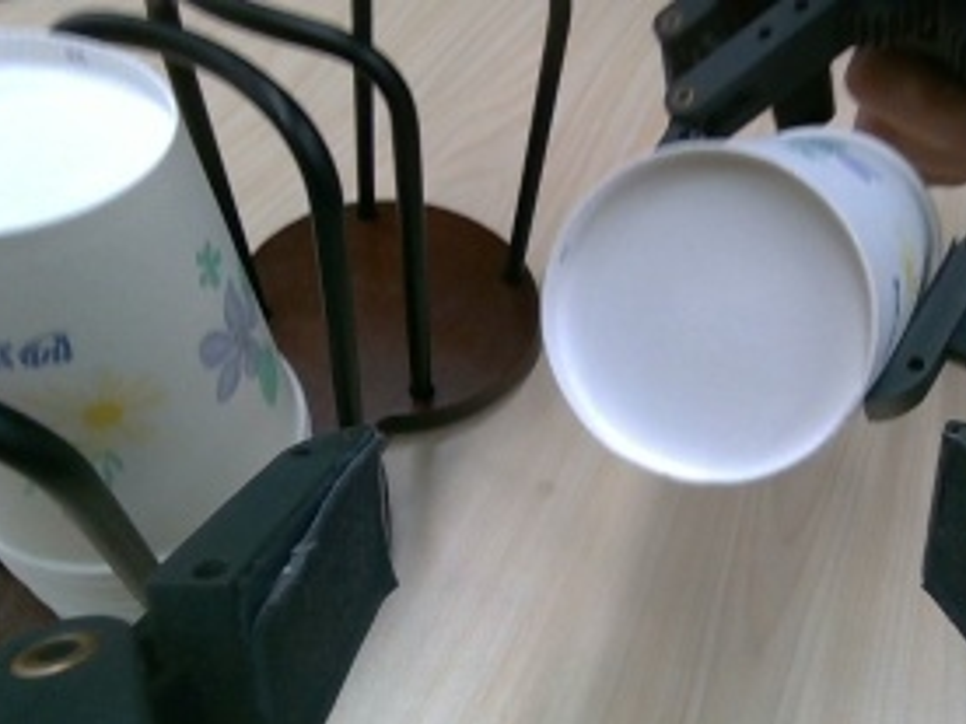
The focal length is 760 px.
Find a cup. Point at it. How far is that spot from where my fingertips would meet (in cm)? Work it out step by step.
Where the fingertips would meet: at (650, 470), depth ≈ 11.4 cm
Cup: at (740, 264), depth ≈ 11.3 cm
Forward = object depth - fingertip depth = 11.3 - 11.4 = -0.1 cm
Right of the fingertips ≈ 1.3 cm
Down from the fingertips ≈ -3.1 cm
Distance = sqrt(forward^2 + right^2 + down^2) = sqrt((-0.1)^2 + 1.3^2 + (-3.1)^2) = 3.4 cm
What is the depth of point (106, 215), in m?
0.108
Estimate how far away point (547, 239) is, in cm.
32.1
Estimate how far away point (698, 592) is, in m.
0.236
